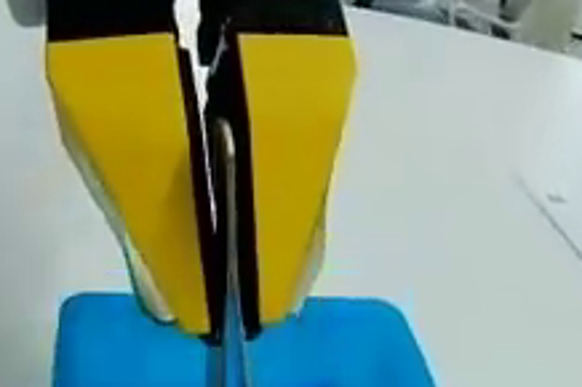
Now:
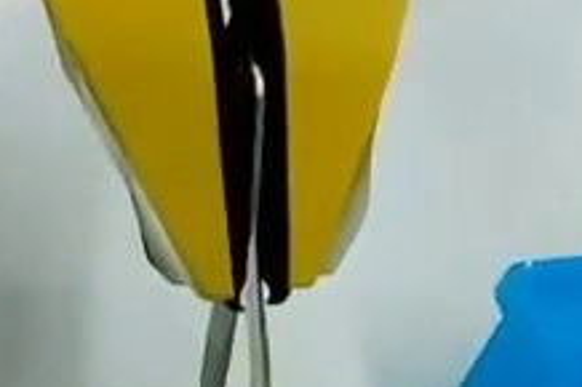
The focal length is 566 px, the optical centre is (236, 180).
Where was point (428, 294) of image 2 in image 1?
hidden
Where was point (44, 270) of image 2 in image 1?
out of view
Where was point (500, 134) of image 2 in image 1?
hidden
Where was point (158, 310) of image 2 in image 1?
out of view
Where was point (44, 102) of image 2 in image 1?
out of view
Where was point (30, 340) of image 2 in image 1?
out of view
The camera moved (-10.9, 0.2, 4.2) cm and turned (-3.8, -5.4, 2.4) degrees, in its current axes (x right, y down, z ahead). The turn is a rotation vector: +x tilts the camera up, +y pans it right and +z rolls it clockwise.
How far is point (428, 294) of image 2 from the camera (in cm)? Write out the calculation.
Match in image 1: hidden, so can't triangulate
Estimated depth ≈ 20.4 cm
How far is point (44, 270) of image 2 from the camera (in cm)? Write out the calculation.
Match in image 1: out of view, so can't triangulate
Estimated depth ≈ 19.7 cm
